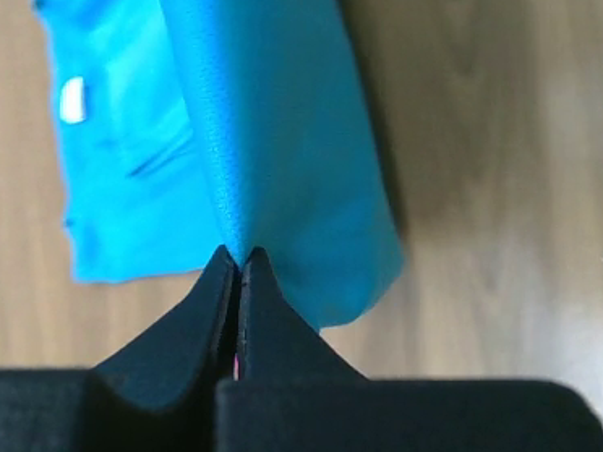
In camera coordinates, pixel (587, 251) has a depth of twenty-five centimetres.
The camera sees pixel (483, 162) at a depth of twenty-seven centimetres.
Going straight from pixel (331, 342) to pixel (277, 190) covers eighteen centimetres.
